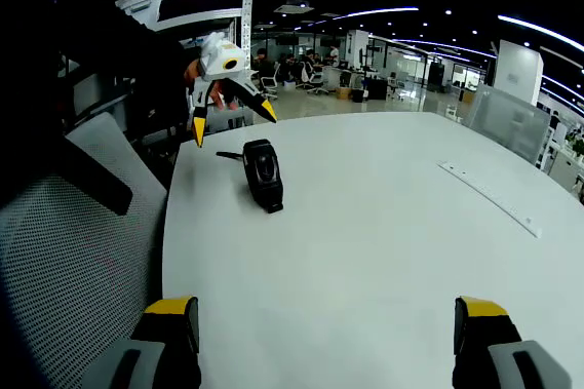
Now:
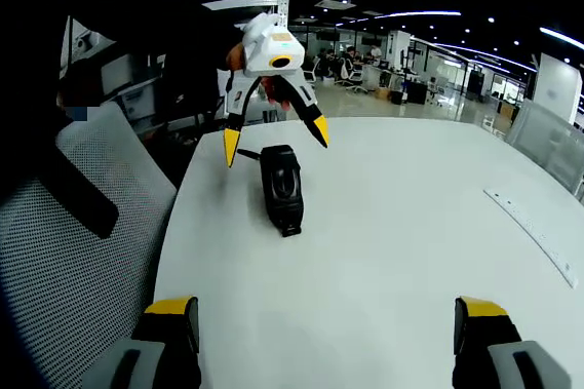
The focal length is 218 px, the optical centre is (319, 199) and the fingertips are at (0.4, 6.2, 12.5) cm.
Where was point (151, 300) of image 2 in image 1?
[154, 297]
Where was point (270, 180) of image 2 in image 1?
[254, 166]
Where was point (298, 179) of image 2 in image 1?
[276, 165]
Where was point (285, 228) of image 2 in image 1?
[270, 206]
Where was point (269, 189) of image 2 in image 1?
[253, 174]
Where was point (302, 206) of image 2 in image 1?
[281, 188]
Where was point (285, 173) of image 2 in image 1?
[267, 159]
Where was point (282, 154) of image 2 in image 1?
[261, 146]
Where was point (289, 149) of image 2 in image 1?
[267, 142]
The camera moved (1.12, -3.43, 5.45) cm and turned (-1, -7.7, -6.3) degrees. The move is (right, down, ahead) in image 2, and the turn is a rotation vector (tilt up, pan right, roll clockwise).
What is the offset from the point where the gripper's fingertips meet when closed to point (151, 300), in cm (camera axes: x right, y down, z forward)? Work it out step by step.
Match in image 1: (154, 297)
Lens distortion: too large to triangulate
Estimated depth ≈ 18.8 cm
Right of the camera ≈ -20.9 cm
Down from the camera ≈ 12.6 cm
From the fingertips = (right, down, depth) - fingertips = (-20.9, 12.6, 18.8) - (0.4, 6.2, 12.5) = (-21.3, 6.4, 6.3) cm
Between the fingers? no
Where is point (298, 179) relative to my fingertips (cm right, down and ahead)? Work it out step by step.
Match in image 1: (276, 165)
Lens distortion: small
Corrected for the turn = (276, 165) rotated by (1, 7.7, 6.3) degrees = (310, 159)
Disparity in y = 159 - 179 = -20 px
Pixels from centre = 159 - 199 = -40 px
Depth = (focal length × move down - pixels from centre × move ahead) / disparity = (218 × (-3.43) - (-40) × 5.45) / (-20) = (-747.74 - (-218)) / (-20) = -529.74 / (-20) = 26.5 cm
Right of the camera = (x - centre x) × depth / focal length = (298 - 319) × 26.5 / 218 = -2.6 cm
Down from the camera = (y - centre y) × depth / focal length = (179 - 199) × 26.5 / 218 = -2.4 cm
From the fingertips = (right, down, depth) - fingertips = (-2.6, -2.4, 26.5) - (0.4, 6.2, 12.5) = (-3.0, -8.6, 14.0) cm
Between the fingers? no
